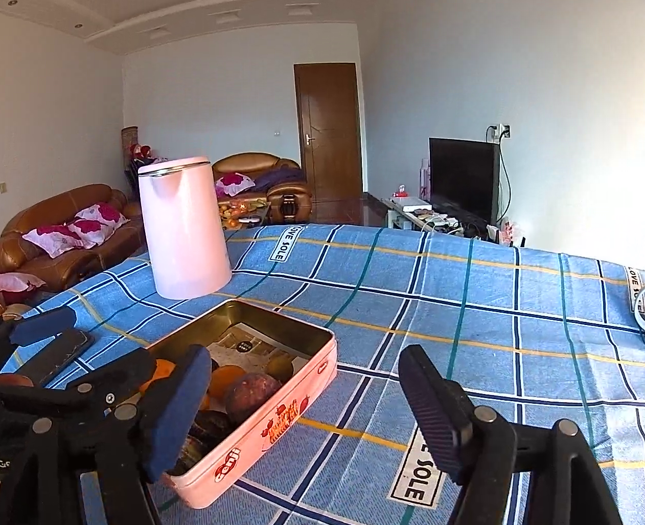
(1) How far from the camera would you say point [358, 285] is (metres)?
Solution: 0.46 meters
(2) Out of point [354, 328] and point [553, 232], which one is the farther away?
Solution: point [553, 232]
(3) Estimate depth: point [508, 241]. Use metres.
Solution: 1.35 meters
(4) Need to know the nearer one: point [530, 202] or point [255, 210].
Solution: point [530, 202]
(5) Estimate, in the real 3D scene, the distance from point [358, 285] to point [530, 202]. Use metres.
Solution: 1.41 meters
